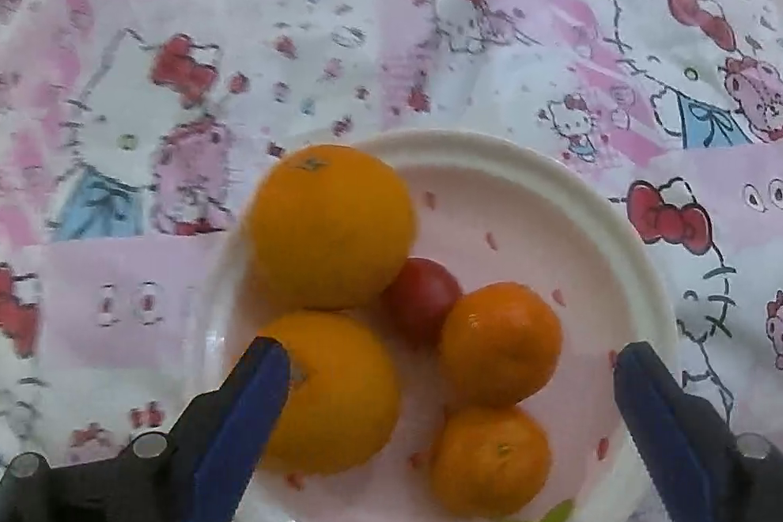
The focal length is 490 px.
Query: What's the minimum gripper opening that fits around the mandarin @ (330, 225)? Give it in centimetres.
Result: 6.3 cm
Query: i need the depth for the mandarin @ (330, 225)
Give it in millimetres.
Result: 162 mm
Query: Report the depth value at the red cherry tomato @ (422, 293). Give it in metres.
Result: 0.185 m
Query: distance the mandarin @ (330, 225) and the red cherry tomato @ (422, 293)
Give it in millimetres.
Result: 46 mm
